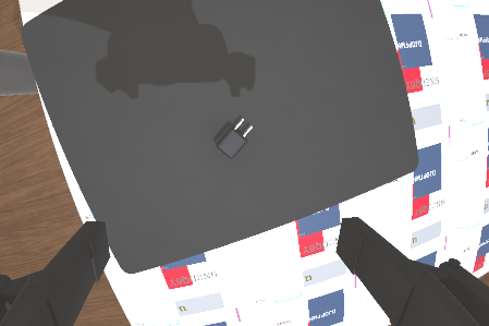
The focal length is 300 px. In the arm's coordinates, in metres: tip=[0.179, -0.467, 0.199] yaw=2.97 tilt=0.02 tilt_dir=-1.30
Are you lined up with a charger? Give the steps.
Charger: pixel (232, 141)
Spot straight below the gripper: (210, 141)
Error right in the picture ≈ 0.024 m
Error up in the picture ≈ 0.004 m
Picture right, in the arm's axes = (cos(yaw), sin(yaw)) = (cos(2.97), sin(2.97)) = (-0.985, 0.171)
Picture up, in the arm's axes = (-sin(yaw), cos(yaw)) = (-0.171, -0.985)
Move = error right × picture right + error up × picture up = 0.024 × (-0.985, 0.171) + 0.004 × (-0.171, -0.985) = (-0.024, 0.000) m
Goal = tip + move = (0.179, -0.467) + (-0.024, 0.000) = (0.155, -0.467) m
Length of the move = √((-0.024)² + 0.000²) = 0.024 m
Lined up (within 0.02 m)? 0.024 ≥ 0.02, so no
